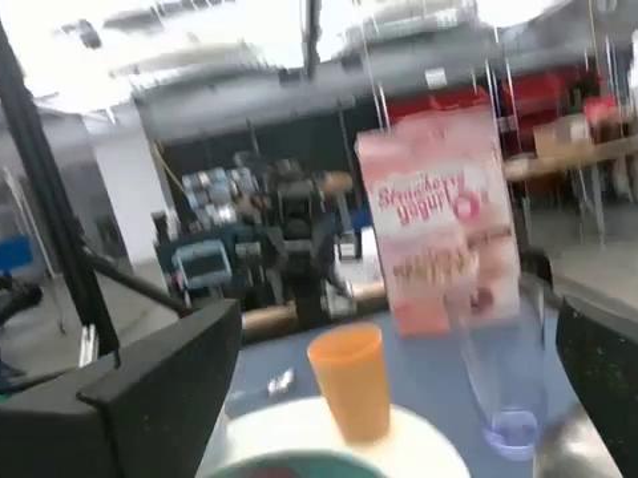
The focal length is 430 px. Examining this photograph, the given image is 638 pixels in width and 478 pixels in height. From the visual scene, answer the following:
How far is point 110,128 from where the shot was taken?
4.95m

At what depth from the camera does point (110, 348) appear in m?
0.78

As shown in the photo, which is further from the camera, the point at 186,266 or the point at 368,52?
the point at 368,52

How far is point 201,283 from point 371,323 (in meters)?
2.52

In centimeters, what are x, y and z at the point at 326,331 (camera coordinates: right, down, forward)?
(1.5, 16.2, 75.9)

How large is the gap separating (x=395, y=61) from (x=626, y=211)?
2.76m

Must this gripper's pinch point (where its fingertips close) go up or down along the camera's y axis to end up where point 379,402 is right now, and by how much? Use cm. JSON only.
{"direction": "down", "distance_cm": 14.2}

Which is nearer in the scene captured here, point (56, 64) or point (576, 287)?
point (576, 287)

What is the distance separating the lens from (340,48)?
4.64 meters

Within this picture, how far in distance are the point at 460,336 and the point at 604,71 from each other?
15.429ft

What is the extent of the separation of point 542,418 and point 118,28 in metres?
5.36

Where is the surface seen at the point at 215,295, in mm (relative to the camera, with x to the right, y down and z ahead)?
(-732, 408, 3192)

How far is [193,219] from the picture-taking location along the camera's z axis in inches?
133.17

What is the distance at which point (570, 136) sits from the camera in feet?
9.61

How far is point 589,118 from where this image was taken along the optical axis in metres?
3.23

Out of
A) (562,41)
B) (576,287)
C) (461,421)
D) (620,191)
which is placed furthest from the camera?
(562,41)

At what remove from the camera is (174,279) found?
3.09 meters

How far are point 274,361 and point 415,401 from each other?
271 millimetres

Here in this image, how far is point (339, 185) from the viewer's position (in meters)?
3.22

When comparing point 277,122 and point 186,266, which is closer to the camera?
point 186,266

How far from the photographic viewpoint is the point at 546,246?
351.3cm

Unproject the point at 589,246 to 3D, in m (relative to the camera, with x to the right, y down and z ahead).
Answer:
(2.136, 0.057, 3.230)

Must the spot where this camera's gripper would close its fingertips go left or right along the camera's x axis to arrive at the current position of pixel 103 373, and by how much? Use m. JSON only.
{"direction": "left", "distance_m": 0.053}

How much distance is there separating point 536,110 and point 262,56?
289.5 centimetres

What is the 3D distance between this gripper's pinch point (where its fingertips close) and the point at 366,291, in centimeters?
76.2

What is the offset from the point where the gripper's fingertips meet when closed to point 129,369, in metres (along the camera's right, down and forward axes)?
(-0.050, 0.001, -0.037)

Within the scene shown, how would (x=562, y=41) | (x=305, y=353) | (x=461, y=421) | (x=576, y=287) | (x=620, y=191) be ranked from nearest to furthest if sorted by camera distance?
(x=461, y=421)
(x=305, y=353)
(x=576, y=287)
(x=620, y=191)
(x=562, y=41)
